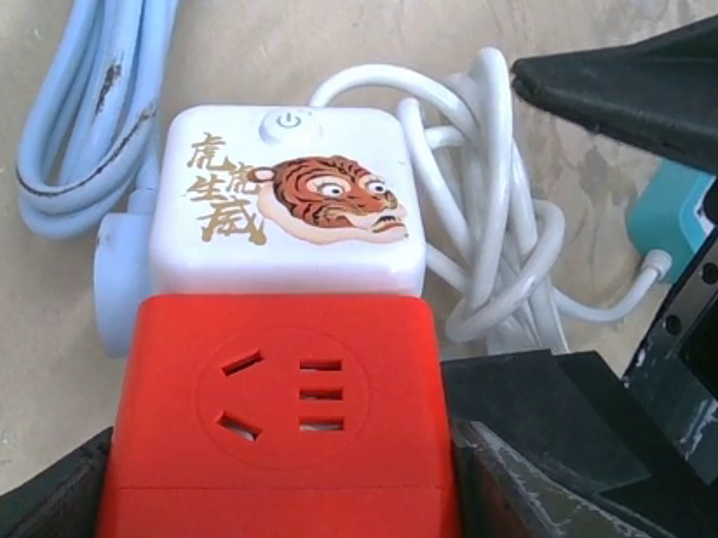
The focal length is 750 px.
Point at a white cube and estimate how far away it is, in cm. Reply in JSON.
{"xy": [288, 204], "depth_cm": 15.2}
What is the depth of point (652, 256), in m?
0.380
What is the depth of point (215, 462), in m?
0.123
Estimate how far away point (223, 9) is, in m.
0.274
